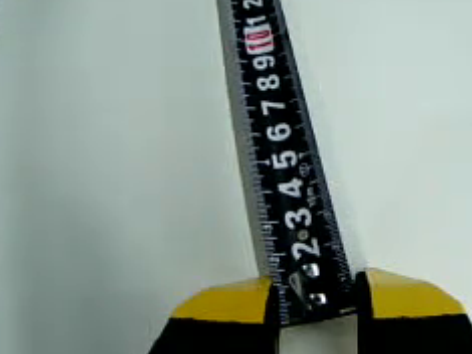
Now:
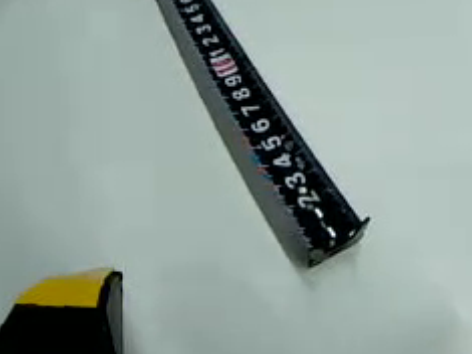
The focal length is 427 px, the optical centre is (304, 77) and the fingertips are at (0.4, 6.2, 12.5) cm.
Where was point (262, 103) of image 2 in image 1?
[288, 102]
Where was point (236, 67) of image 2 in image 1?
[272, 44]
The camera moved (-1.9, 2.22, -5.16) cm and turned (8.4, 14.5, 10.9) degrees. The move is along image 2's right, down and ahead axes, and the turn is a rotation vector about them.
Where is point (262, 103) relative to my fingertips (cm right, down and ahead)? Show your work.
Same point in image 1: (288, 102)
Lens distortion: small
Without the rotation = (288, 102) rotated by (-8.4, -14.5, -10.9) degrees = (187, 182)
Shift in y = 182 - 103 = 79 px
Pixels from centre = 182 - 77 = 105 px
Depth = (focal length * move down - pixels from centre * move ahead) / shift = (427 * 2.22 - 105 * (-5.16)) / 79 = (947.94 - (-541.8)) / 79 = 1489.74 / 79 = 18.9 cm
Right of the camera = (x - centre x) * depth / focal length = (262 - 304) * 18.9 / 427 = -1.9 cm
Down from the camera = (y - centre y) * depth / focal length = (103 - 77) * 18.9 / 427 = 1.2 cm
From the fingertips = (right, down, depth) - fingertips = (-1.9, 1.2, 18.9) - (0.4, 6.2, 12.5) = (-2.3, -5.0, 6.4) cm
If I closed now, would that point be between the fingertips? no
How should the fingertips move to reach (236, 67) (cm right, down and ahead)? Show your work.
Same point in image 1: (272, 44)
Lens distortion: small
Without the rotation = (272, 44) rotated by (-8.4, -14.5, -10.9) degrees = (159, 124)
Shift in x = 159 - 236 = -77 px
Pixels from centre = 159 - 304 = -145 px
Depth = (focal length * move right - pixels from centre * move ahead) / shift = (427 * (-1.9) - (-145) * (-5.16)) / (-77) = (-811.3 - 748.2) / (-77) = -1559.5 / (-77) = 20.3 cm
Right of the camera = (x - centre x) * depth / focal length = (236 - 304) * 20.3 / 427 = -3.2 cm
Down from the camera = (y - centre y) * depth / focal length = (67 - 77) * 20.3 / 427 = -0.5 cm
From the fingertips = (right, down, depth) - fingertips = (-3.2, -0.5, 20.3) - (0.4, 6.2, 12.5) = (-3.6, -6.7, 7.8) cm
If I closed now, would that point be between the fingertips? no
